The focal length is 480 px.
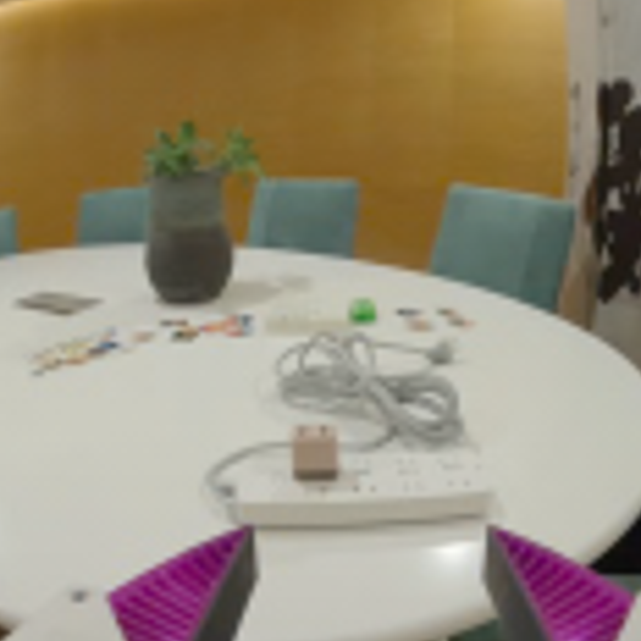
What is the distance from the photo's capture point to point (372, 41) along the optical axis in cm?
268.8

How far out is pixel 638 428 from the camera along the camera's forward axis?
505mm

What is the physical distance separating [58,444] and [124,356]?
271 mm

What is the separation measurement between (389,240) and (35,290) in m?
2.229

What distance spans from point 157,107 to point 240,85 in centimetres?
62.5

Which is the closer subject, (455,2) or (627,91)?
(627,91)

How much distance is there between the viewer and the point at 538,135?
2.346m

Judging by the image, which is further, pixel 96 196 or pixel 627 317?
pixel 96 196

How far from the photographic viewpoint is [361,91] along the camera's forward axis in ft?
9.259

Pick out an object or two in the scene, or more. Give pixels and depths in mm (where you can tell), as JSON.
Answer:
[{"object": "potted plant", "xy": [190, 223], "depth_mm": 965}, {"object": "white cable", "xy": [356, 384]}, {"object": "round white table", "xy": [8, 444], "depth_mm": 494}, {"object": "white power strip", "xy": [384, 505], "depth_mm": 381}, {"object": "white charger", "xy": [317, 455], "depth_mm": 395}]

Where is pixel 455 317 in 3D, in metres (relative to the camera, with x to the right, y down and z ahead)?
(0.262, -0.007, 0.917)

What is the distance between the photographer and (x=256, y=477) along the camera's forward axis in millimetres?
414

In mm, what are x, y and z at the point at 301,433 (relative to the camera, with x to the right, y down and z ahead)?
(-17, 94, 399)

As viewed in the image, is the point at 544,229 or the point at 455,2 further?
the point at 455,2

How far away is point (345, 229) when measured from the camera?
185.2cm

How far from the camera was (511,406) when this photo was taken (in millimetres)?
580

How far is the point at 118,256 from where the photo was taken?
5.364ft

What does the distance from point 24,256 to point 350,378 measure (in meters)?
1.874
